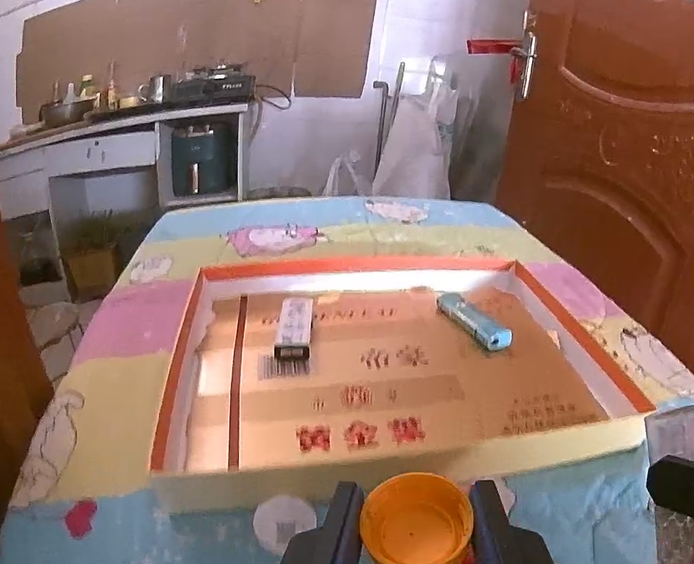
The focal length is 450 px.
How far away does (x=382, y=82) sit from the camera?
6.693ft

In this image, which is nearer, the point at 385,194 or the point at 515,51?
the point at 515,51

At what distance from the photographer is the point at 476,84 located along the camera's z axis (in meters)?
1.955

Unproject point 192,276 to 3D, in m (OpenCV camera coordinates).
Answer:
(-0.158, -0.011, 0.440)

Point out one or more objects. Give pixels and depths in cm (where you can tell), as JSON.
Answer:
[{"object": "silver-black stick", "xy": [294, 329], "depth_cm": 32.0}, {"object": "shallow box tray", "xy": [350, 471]}, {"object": "orange bottle cap", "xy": [417, 534], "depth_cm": 9.9}, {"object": "light blue lighter", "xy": [475, 322], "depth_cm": 34.1}]

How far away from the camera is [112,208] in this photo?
1863 mm

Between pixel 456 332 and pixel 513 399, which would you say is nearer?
pixel 513 399

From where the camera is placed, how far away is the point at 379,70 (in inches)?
79.52

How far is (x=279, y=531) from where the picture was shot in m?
0.181

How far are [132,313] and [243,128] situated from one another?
4.568ft

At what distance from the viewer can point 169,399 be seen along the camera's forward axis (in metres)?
0.240

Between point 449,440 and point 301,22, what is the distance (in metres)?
2.118

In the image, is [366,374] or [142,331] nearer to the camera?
[366,374]

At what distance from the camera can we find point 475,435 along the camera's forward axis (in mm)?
249

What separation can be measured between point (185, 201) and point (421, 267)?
1.533 m

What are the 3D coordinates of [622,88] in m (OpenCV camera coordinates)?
(0.489, -0.403, 0.676)

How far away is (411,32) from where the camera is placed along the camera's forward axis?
194.9 cm

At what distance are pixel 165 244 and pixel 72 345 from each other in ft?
3.437
